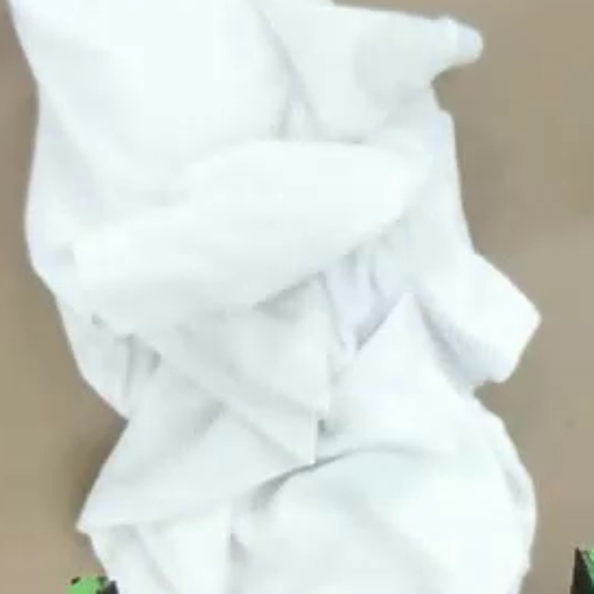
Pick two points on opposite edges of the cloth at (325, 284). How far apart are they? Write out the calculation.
True size ≈ 19.7 cm
Edge pixels: (68, 331), (482, 257)
Size in pixels = √((482 - 68)² + (331 - 257)²) = 421 px
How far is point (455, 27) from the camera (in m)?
0.341
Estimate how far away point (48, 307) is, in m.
0.354
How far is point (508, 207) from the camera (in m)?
0.408
